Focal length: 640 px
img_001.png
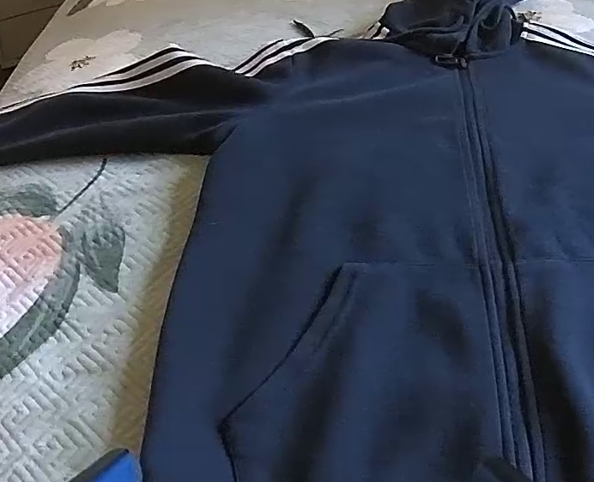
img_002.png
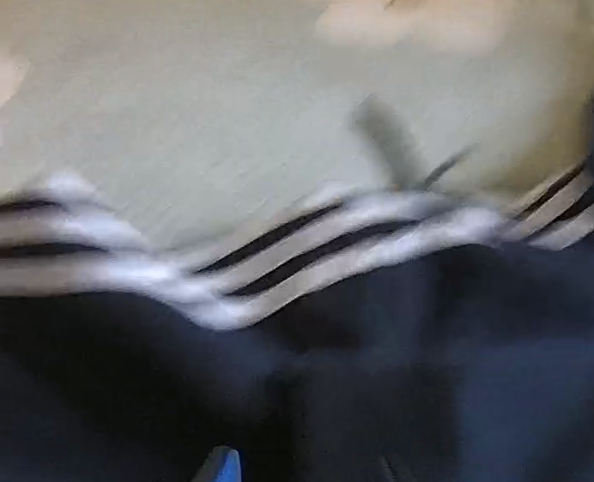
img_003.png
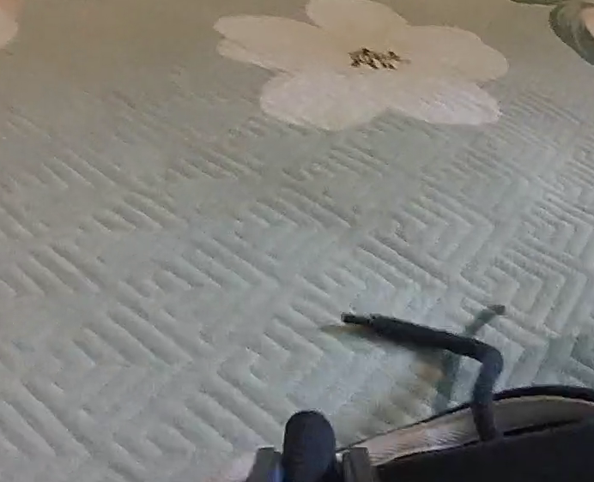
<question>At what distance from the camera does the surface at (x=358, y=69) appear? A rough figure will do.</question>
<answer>roughly 391 mm</answer>
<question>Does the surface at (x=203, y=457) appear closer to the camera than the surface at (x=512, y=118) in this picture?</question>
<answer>yes</answer>
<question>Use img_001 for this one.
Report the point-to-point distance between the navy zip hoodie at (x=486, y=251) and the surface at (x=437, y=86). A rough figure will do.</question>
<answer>roughly 261 mm</answer>
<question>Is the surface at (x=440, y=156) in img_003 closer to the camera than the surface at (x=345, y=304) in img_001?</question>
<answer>yes</answer>
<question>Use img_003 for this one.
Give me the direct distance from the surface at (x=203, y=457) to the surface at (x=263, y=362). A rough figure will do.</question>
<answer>roughly 43 mm</answer>
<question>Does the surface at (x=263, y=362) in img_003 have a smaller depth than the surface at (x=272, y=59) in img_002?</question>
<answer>yes</answer>
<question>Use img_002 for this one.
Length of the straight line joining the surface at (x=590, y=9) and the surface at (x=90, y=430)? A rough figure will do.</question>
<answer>roughly 571 mm</answer>
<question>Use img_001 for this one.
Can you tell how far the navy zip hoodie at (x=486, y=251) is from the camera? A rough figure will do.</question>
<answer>roughly 489 mm</answer>
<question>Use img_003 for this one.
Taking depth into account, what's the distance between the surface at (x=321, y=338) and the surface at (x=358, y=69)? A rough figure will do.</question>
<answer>roughly 218 mm</answer>
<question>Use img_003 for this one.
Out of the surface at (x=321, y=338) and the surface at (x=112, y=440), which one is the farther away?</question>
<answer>the surface at (x=321, y=338)</answer>
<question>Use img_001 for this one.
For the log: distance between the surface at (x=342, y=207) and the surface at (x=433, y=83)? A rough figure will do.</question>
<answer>roughly 233 mm</answer>
